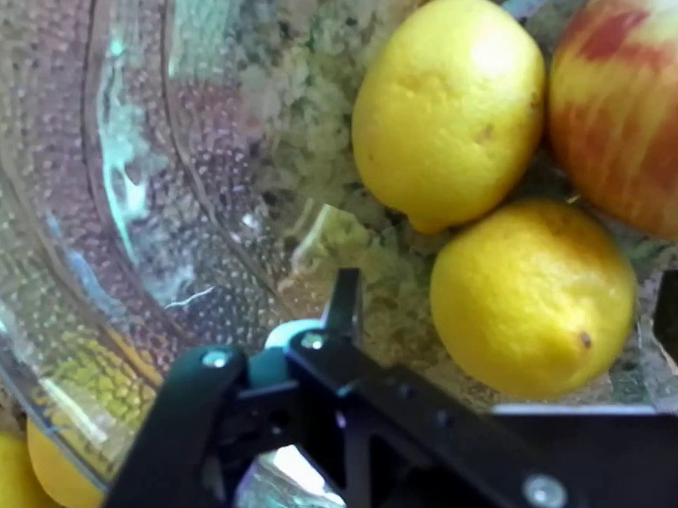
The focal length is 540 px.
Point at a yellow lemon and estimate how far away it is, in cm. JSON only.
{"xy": [68, 486], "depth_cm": 19.6}
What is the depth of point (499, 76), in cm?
14.5
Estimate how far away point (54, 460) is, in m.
0.195
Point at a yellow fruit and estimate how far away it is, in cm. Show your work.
Pixel: (451, 96)
Endpoints: (382, 203), (519, 25)
Apparent span = sqrt((519 - 382)**2 + (203 - 25)**2) = 225 px
Physical span ~ 6.4 cm
Depth = focal length * physical span / apparent span = 540 * 6.4 / 225 = 15.4 cm
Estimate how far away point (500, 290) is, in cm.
14.9
